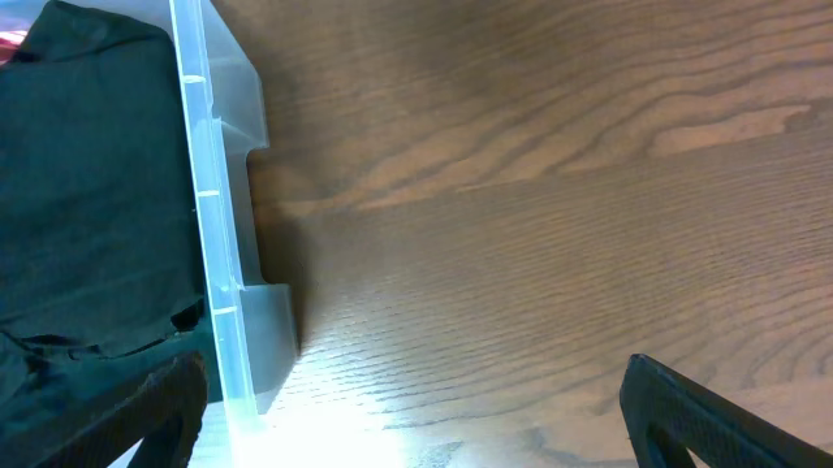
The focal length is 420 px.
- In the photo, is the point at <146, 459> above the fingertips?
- No
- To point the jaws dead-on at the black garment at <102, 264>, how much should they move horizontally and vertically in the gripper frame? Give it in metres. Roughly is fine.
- 0.18 m to the left, 0.04 m down
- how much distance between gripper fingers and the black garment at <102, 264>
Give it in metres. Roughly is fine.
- About 0.23 m
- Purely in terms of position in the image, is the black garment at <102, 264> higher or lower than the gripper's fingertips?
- Higher
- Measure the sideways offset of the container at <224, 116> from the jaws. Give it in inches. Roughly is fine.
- 4 in to the left
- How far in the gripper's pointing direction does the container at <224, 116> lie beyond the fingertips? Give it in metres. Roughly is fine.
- About 0.14 m
